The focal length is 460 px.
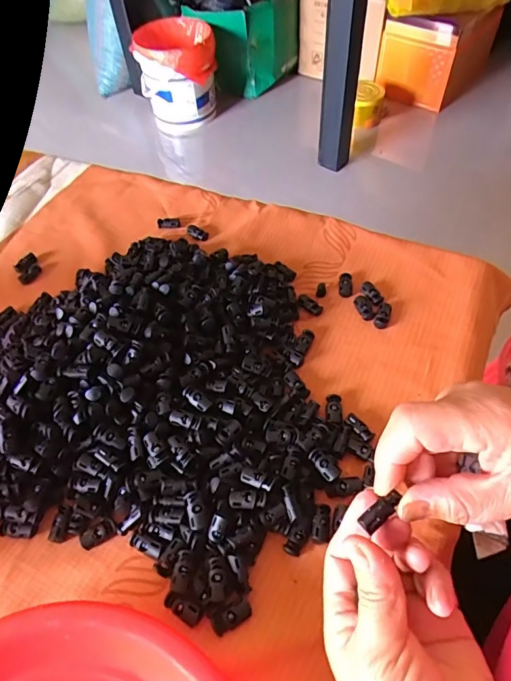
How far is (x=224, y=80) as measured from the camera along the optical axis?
1619 mm

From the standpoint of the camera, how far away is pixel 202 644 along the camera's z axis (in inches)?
11.69

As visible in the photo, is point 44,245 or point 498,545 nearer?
point 498,545

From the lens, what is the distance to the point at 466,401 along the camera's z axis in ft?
0.77

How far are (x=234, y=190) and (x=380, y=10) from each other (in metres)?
0.75

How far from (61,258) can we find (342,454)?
39.2cm

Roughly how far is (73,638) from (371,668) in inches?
7.21

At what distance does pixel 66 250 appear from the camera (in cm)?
54.8

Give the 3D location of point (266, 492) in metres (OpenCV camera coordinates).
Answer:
(0.008, 0.112, 0.336)

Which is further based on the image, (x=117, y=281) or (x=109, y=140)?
(x=109, y=140)

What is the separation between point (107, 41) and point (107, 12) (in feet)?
0.32

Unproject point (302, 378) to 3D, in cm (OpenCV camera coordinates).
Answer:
(4.4, 3.5, 42.0)

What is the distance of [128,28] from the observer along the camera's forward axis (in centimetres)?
152.4

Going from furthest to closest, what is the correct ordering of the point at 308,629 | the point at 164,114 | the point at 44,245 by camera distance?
the point at 164,114 → the point at 44,245 → the point at 308,629

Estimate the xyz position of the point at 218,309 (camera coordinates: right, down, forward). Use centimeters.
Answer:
(-3.5, -2.9, 43.2)

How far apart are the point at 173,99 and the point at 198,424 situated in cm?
144.4

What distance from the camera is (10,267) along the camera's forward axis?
0.54 meters

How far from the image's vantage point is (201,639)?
0.981 feet

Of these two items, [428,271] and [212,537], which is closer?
[212,537]

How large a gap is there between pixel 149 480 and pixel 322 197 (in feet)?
5.53

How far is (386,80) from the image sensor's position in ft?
5.27

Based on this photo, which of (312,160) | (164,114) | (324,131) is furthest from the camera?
(312,160)

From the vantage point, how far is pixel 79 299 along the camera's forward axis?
1.467ft
